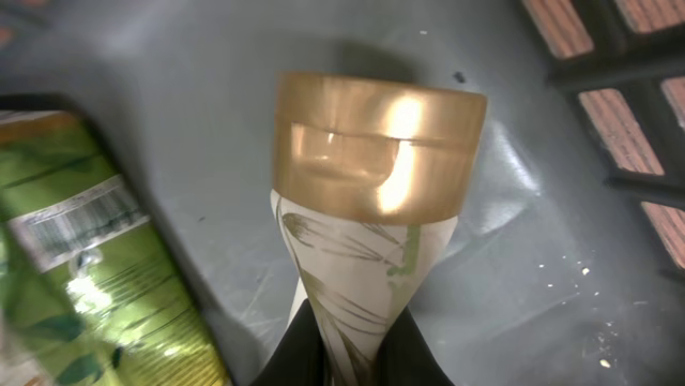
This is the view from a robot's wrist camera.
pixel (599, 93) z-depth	3.3 inches.
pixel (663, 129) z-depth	2.9 inches.
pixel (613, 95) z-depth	3.2 inches.
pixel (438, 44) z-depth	4.2 inches.
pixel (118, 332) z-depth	4.4 inches.
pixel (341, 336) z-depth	2.8 inches.
